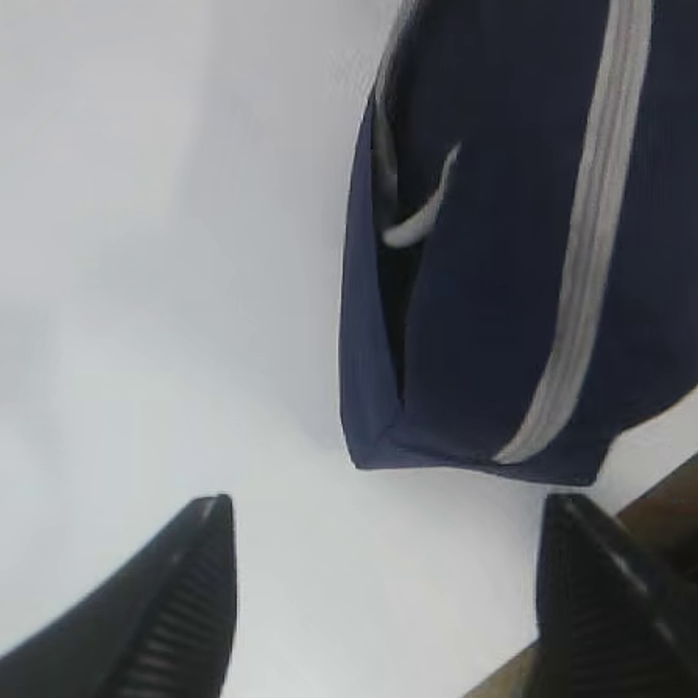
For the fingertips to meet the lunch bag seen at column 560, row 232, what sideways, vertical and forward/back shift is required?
Right 2.3 inches / up 0.8 inches / forward 6.0 inches
